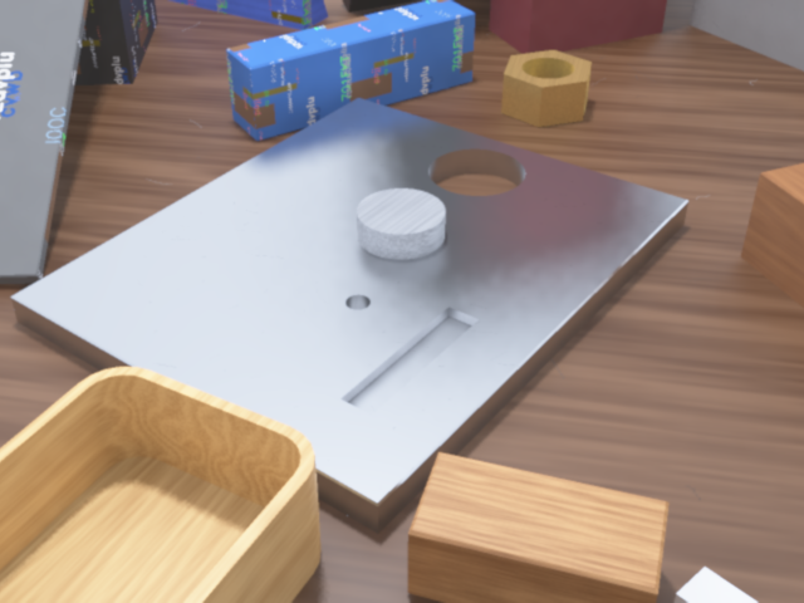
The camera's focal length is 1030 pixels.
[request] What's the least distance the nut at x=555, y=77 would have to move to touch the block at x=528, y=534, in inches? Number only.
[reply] 8
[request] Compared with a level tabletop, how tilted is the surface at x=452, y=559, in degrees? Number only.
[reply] 90
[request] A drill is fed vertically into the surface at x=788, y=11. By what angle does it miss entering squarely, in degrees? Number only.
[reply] 90
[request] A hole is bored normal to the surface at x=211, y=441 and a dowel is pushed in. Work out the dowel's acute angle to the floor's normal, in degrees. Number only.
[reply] 90
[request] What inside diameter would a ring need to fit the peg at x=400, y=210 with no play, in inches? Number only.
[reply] 1
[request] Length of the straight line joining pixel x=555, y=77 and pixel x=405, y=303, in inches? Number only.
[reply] 7
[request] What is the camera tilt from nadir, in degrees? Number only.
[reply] 54
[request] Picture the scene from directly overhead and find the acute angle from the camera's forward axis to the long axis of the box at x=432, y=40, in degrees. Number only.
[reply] 58
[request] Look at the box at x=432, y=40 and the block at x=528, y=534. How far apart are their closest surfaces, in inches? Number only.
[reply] 8
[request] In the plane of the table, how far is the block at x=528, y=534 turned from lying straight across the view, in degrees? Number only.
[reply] 16
